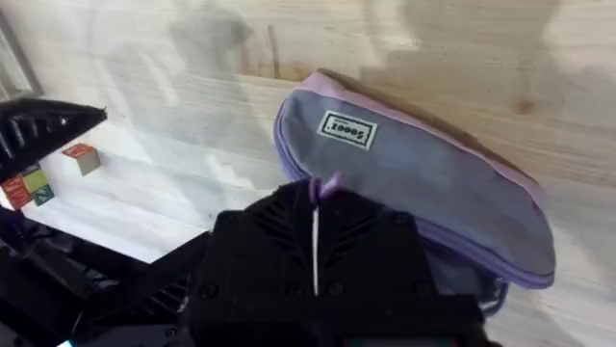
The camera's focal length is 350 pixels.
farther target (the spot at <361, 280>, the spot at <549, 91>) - The spot at <549, 91>.
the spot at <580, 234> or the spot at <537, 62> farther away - The spot at <580, 234>.
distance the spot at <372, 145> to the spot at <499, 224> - 9.4 centimeters.
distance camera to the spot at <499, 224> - 22.0 centimeters.
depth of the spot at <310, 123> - 25.8 centimeters.
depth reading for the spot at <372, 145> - 24.1 centimeters.
